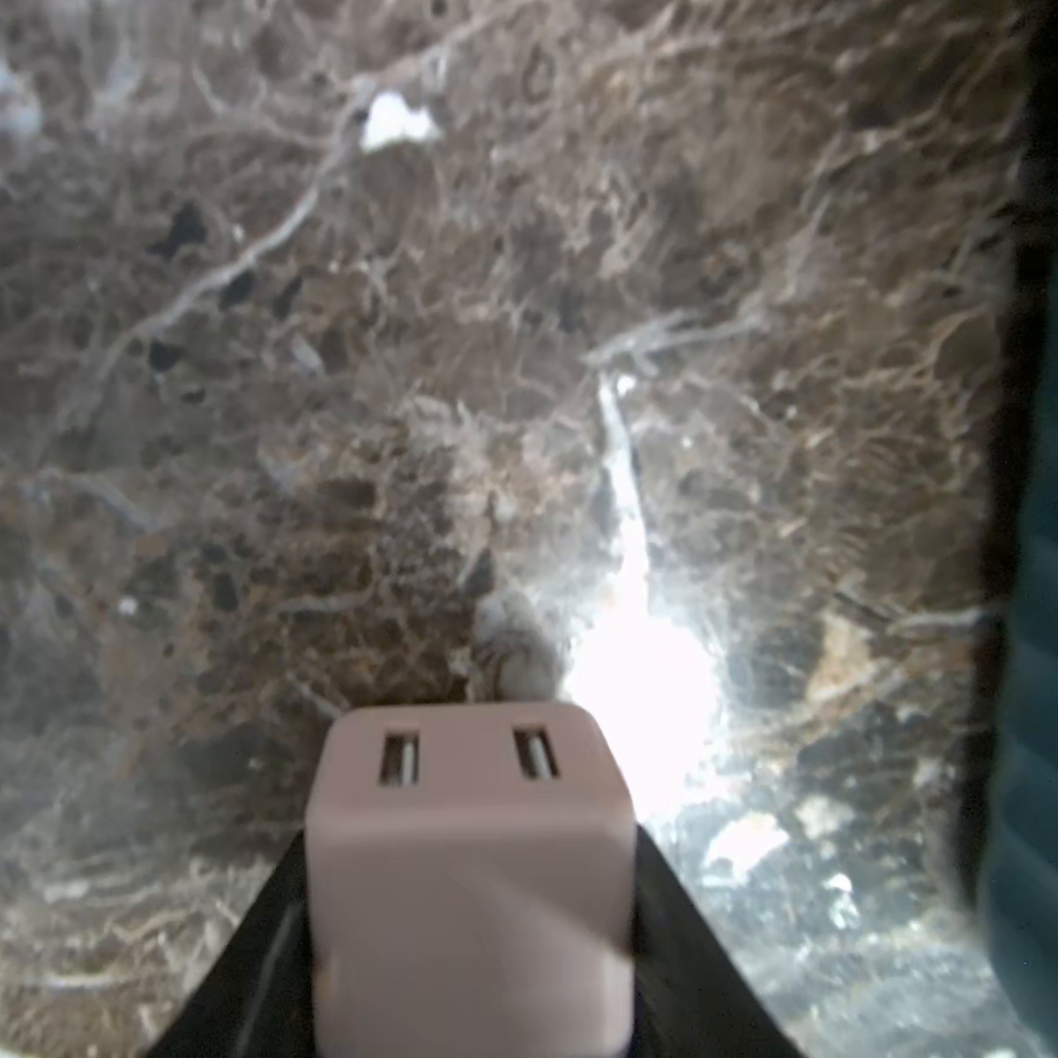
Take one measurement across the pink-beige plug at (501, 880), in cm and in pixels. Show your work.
Physical span ≈ 3.8 cm
Opposite edges: (308, 880), (634, 880)
Apparent span = 634 - 308 = 326 px
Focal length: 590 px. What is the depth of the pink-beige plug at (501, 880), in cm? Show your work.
Depth = focal length × physical span / apparent span = 590 × 3.8 / 326 = 6.9 cm
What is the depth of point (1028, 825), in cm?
9.7
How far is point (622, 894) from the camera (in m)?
0.071
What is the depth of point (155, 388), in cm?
7.7
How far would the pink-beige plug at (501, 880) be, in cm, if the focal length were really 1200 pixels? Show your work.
Depth = focal length × physical span / apparent span = 1200 × 3.8 / 326 = 14.0 cm
